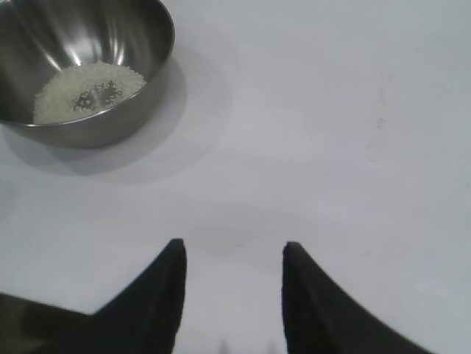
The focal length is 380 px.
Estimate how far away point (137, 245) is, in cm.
33.9
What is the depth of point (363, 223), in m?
0.345
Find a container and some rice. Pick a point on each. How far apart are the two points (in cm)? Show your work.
Container: at (89, 70), depth ≈ 44.4 cm
Rice: at (87, 90), depth ≈ 43.1 cm
Offset across the image ≈ 2.6 cm
Depth offset = 44.4 - 43.1 = 1.3 cm
Straight-line distance = √(offset across the image² + depth offset²) = √(2.6² + 1.3²) = 2.9 cm
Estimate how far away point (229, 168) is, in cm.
37.9
